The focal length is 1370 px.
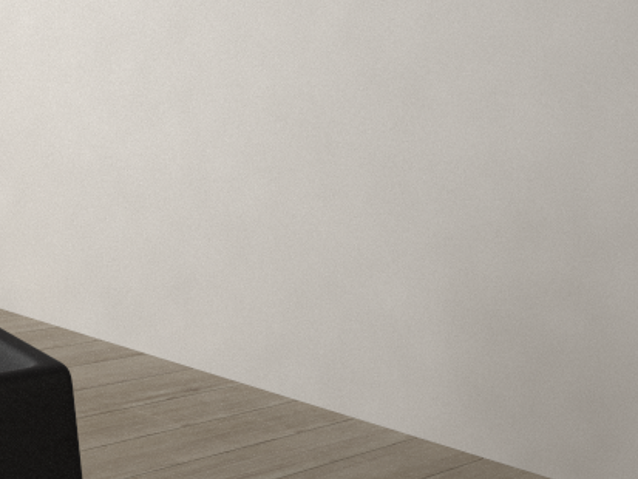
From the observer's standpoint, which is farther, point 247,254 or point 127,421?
point 247,254

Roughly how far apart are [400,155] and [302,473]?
839mm

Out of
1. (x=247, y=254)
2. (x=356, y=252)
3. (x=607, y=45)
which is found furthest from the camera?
(x=247, y=254)

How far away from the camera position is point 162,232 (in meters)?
3.99

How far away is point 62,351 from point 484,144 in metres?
1.46

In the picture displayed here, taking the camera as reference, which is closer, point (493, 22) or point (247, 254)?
point (493, 22)

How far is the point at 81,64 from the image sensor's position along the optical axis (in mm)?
4179

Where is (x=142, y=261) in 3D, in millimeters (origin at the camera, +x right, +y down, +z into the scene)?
(-521, 65, 4056)

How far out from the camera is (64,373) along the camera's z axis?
151cm

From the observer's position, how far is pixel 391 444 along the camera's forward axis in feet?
11.1

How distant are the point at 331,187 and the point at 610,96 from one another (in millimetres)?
829

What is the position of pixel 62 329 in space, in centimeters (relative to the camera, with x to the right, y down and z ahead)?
(-80, 28, 427)

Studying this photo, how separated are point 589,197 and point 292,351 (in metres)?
0.98

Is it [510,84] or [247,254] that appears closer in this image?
[510,84]

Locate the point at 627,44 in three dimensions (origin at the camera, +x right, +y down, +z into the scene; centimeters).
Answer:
(68, -43, 303)

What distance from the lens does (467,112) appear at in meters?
3.31

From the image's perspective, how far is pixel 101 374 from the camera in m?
3.79

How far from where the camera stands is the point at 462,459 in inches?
130

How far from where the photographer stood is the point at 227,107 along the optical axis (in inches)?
150

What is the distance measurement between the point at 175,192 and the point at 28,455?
249 centimetres

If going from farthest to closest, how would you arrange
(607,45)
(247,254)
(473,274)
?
(247,254)
(473,274)
(607,45)

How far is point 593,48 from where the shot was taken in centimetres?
308

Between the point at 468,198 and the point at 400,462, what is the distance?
0.64 meters
